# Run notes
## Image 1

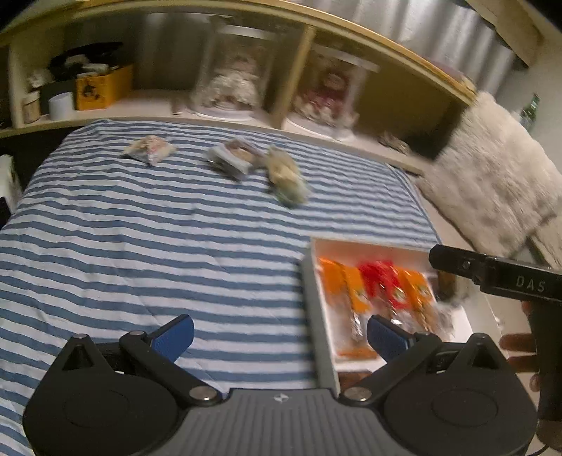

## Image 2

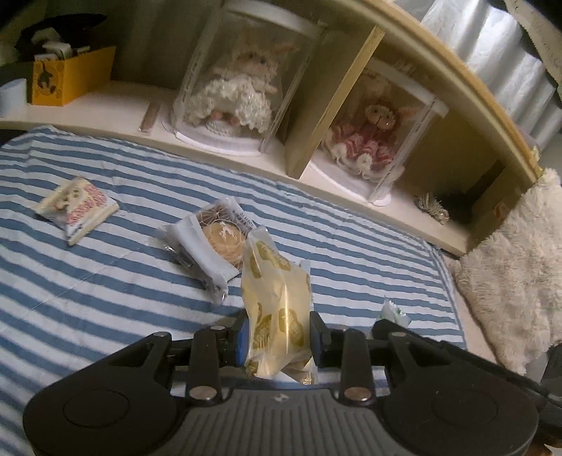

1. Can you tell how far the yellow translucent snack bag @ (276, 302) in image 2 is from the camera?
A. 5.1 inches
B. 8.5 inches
A
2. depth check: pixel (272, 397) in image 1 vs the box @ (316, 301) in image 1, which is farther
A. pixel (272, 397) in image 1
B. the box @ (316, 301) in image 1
B
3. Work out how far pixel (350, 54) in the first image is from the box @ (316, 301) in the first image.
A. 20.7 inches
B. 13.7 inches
A
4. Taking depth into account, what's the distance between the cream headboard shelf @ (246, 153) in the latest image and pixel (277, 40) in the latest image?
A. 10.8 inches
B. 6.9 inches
B
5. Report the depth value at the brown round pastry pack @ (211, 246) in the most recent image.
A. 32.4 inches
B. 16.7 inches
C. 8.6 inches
C
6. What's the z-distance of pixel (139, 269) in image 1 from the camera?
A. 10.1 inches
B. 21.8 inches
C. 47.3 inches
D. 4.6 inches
A
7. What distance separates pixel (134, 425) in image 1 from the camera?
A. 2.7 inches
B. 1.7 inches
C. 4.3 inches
B
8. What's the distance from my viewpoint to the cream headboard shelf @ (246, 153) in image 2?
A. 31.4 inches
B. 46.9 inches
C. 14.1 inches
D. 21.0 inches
C
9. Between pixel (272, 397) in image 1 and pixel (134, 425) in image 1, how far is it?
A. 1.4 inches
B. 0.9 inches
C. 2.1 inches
A
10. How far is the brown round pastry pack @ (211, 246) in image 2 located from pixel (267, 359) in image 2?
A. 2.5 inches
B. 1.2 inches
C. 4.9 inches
C
